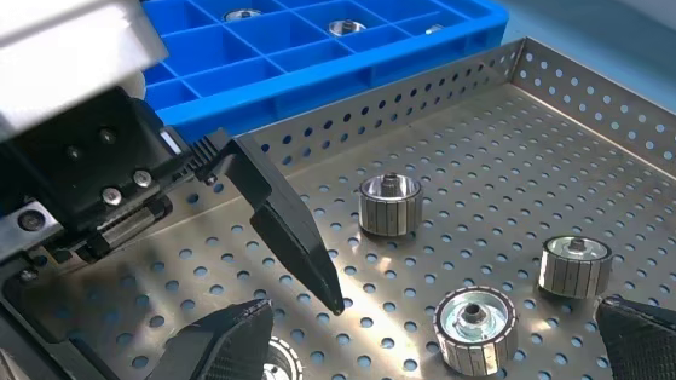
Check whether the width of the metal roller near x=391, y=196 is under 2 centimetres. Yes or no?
no

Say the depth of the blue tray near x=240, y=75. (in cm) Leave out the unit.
33.7

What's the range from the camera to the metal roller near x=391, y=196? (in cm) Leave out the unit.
28.2

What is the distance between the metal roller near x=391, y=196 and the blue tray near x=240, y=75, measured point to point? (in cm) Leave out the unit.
15.1

